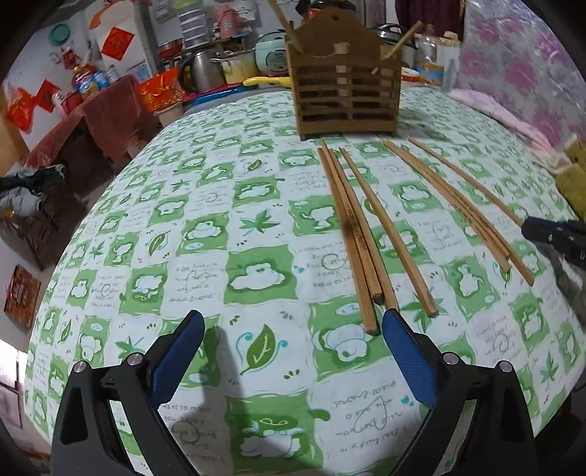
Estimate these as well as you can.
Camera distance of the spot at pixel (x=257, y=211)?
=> Roughly 7.2 in.
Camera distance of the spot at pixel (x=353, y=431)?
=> Roughly 3.0 in.
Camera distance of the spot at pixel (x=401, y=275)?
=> Roughly 5.2 in.
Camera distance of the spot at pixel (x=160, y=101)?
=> Roughly 54.0 in.
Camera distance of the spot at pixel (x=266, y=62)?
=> Roughly 27.4 in.
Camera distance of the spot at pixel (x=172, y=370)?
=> Roughly 2.8 in.
